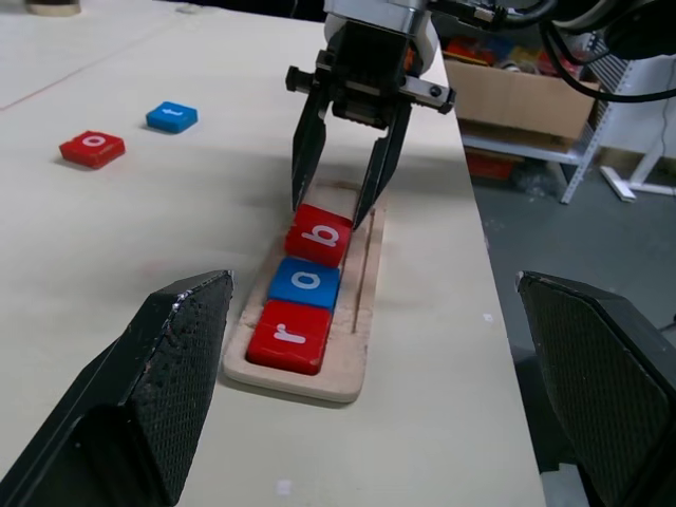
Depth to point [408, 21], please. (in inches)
6.8 in

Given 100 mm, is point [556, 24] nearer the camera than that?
no

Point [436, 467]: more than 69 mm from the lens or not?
yes

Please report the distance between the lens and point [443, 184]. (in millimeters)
322 mm

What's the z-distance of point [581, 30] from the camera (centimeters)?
26.8 cm

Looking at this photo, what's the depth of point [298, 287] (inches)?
8.0 in

